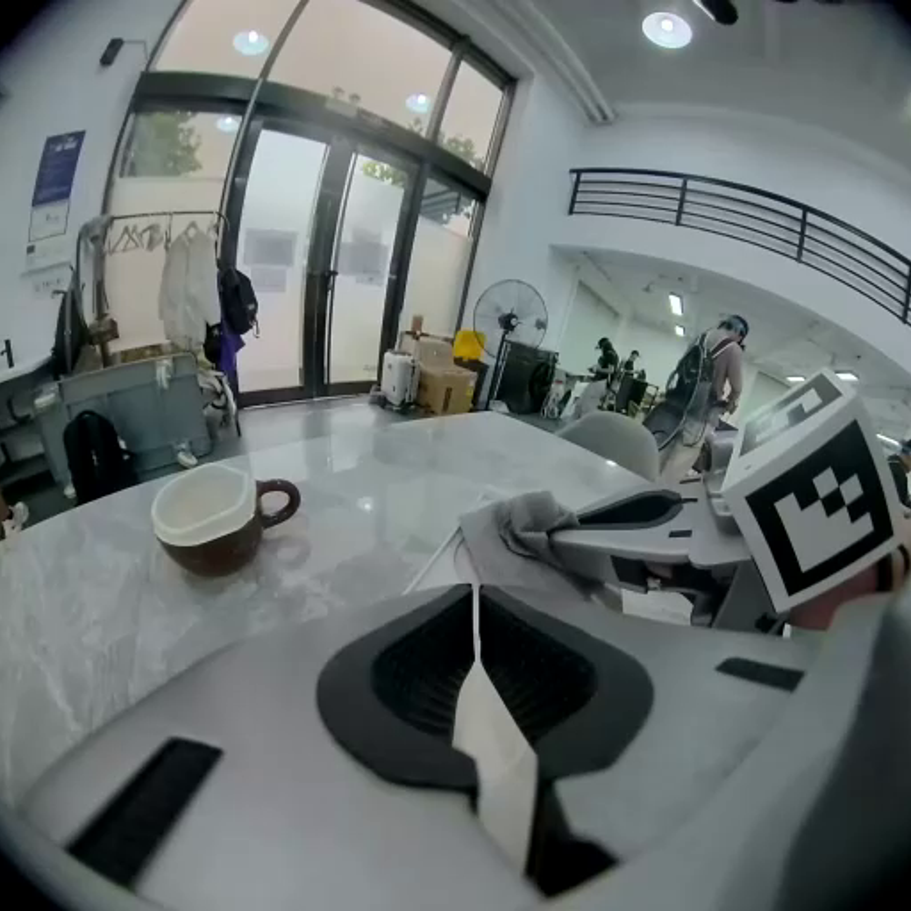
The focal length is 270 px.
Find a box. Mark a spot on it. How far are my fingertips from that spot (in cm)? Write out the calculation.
Where the fingertips would meet: pixel (491, 579), depth ~ 11.0 cm
Box: pixel (443, 390), depth ~ 241.4 cm
Forward = object depth - fingertip depth = 241.4 - 11.0 = 230.4 cm
Right of the fingertips ~ -27.6 cm
Down from the fingertips ~ -65.1 cm
Distance = sqrt(forward**2 + right**2 + down**2) = sqrt(230.4**2 + (-27.6)**2 + (-65.1)**2) = 241.0 cm
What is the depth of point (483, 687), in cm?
15.5
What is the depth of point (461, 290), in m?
2.988
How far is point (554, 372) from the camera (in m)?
3.414
